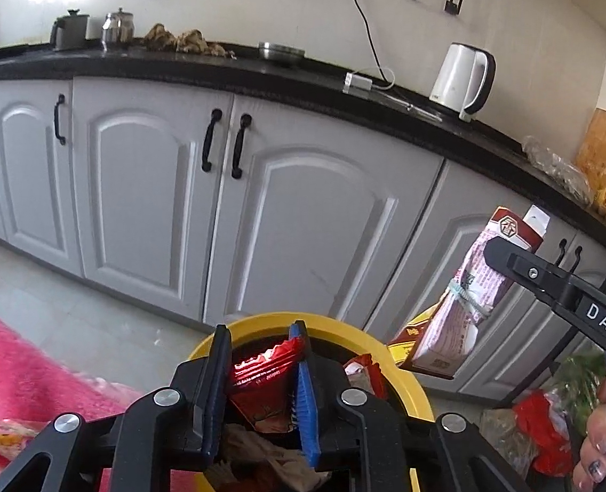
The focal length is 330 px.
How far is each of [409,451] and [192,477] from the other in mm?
190

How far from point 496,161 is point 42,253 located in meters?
1.245

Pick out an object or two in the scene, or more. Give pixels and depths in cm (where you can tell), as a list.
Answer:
- yellow-rimmed trash bin (405, 378)
- white kettle (467, 79): 75.7 cm
- red snack wrapper (267, 369): 9.9 cm

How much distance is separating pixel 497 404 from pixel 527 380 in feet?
0.517

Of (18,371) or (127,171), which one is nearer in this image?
(18,371)

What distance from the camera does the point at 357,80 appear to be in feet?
2.508

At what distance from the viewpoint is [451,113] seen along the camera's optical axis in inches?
32.20

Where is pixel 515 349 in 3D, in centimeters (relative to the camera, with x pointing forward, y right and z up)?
(75.8, 61.5, -27.8)

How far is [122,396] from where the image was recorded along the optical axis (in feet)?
0.658

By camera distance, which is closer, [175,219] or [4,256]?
[175,219]

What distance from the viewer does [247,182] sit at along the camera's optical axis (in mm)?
622

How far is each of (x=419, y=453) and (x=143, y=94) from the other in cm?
68.4

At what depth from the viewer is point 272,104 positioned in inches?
21.18

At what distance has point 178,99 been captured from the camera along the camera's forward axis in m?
0.547

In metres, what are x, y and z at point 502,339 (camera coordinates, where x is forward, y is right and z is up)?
(0.744, 0.546, -0.239)

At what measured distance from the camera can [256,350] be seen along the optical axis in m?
0.361

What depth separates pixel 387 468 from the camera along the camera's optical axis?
0.175 feet

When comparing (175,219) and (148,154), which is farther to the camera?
(175,219)
